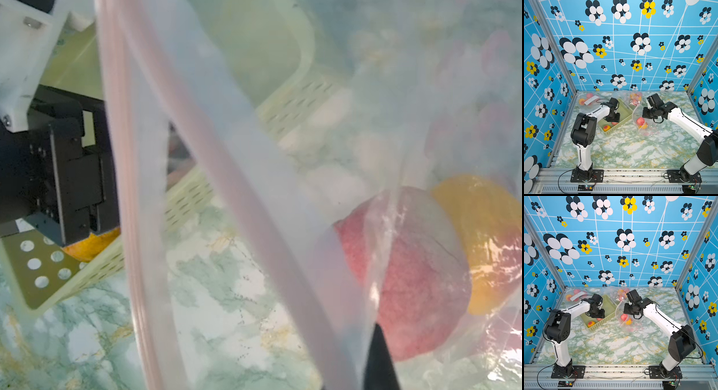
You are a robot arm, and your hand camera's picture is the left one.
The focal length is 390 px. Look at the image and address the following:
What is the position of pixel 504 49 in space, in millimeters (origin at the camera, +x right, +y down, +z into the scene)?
(148, -82, 202)

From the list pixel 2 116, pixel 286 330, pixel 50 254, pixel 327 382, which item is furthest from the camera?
pixel 50 254

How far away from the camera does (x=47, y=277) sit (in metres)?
0.341

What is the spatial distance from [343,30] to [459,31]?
0.263 ft

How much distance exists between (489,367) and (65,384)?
1.319ft

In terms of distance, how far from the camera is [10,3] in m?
0.216

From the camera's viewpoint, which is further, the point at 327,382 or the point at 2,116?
the point at 2,116

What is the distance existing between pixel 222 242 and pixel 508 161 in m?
0.225

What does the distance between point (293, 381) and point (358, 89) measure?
0.212 metres

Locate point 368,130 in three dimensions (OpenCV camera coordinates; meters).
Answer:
(0.076, -0.042, 0.257)

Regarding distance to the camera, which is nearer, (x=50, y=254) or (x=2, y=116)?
(x=2, y=116)

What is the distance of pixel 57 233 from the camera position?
0.246 meters

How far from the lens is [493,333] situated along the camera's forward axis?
232 mm

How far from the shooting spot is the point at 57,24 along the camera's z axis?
0.742ft

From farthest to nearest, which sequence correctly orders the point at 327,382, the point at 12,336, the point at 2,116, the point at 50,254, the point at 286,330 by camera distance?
the point at 12,336 > the point at 50,254 > the point at 286,330 > the point at 2,116 > the point at 327,382

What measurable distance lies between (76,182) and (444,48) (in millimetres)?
229

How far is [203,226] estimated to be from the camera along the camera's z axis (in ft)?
1.142

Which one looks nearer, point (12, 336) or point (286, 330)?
point (286, 330)

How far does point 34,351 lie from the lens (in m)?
0.485

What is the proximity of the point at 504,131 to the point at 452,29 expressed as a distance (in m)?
0.070

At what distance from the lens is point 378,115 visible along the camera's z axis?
0.827ft

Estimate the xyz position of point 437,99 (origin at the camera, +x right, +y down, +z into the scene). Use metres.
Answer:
(0.115, -0.057, 0.229)

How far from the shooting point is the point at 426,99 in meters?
0.232
